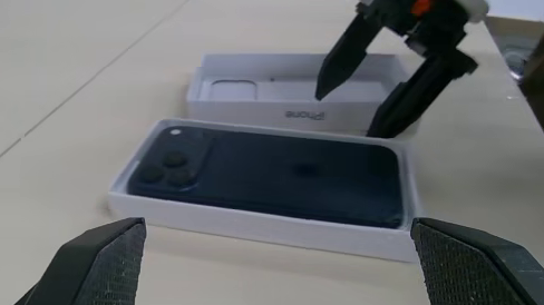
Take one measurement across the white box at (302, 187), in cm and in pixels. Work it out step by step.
Actual size ≈ 17.0 cm
Edge pixels: (127, 163), (420, 204)
Apparent size = √((420 − 127)² + (204 − 163)²) = 296 px
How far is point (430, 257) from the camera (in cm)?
9.2
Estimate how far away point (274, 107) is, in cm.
33.0
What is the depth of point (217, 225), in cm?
24.4
